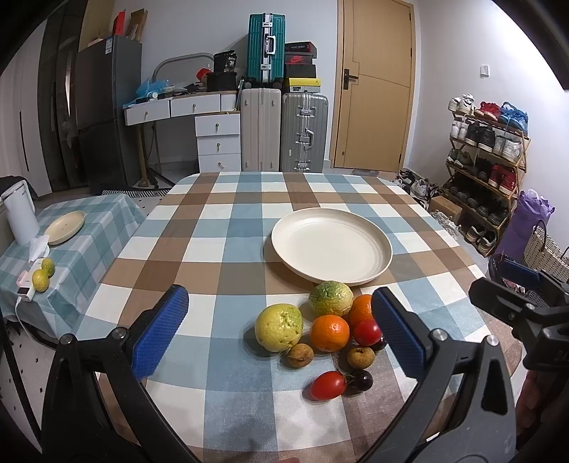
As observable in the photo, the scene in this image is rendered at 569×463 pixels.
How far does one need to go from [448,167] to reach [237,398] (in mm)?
2301

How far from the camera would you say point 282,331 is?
0.717 feet

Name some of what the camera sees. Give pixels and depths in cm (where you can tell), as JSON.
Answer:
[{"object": "shoe rack", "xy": [487, 167]}, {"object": "small plate", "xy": [66, 227]}, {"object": "low side table", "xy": [71, 249]}, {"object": "cream plate", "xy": [331, 246], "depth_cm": 42.0}, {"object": "white kettle", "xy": [20, 214]}]

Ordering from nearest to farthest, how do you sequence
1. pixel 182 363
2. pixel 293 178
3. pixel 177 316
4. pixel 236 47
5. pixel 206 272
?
pixel 177 316 → pixel 182 363 → pixel 206 272 → pixel 293 178 → pixel 236 47

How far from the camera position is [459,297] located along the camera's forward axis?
29.4cm

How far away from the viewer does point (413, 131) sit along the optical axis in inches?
91.66

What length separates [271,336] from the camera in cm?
21.6

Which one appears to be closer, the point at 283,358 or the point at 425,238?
the point at 283,358

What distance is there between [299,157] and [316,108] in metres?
0.477

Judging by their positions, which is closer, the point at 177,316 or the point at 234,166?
the point at 177,316

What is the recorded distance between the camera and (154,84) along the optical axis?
1617mm

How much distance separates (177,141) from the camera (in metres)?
2.156

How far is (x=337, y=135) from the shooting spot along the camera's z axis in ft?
7.835

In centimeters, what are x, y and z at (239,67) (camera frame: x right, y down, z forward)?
(-39.1, -155.7, 175.1)

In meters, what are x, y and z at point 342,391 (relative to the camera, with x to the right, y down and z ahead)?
(0.067, 0.176, 0.174)

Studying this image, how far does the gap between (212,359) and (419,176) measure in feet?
9.571

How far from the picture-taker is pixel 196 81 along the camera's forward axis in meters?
1.791

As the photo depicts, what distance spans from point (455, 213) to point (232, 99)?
2094mm
